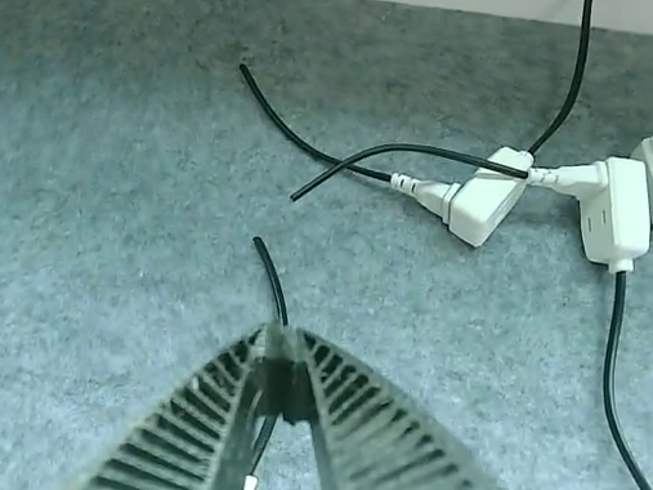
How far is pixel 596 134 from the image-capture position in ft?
1.110

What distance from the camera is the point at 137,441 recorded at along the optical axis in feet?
0.298

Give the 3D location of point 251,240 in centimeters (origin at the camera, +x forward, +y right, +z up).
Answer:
(32.5, -4.2, 0.3)

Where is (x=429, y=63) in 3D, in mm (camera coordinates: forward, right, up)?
(368, 66, 116)

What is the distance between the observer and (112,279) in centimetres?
32.1

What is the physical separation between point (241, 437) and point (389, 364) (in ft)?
0.650

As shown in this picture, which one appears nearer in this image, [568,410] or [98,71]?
[568,410]

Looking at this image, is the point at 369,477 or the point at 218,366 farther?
the point at 218,366

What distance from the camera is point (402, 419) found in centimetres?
9.6

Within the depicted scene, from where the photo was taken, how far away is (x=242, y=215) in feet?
1.088

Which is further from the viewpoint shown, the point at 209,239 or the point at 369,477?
the point at 209,239

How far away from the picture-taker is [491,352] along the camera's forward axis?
0.288 metres

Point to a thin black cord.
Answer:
[274,288]

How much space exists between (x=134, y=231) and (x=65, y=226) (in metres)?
0.042

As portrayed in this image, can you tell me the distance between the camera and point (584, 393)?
0.905 ft

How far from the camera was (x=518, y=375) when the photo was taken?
0.925 ft

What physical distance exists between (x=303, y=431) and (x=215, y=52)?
0.251 meters

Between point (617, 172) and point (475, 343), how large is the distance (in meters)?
0.111
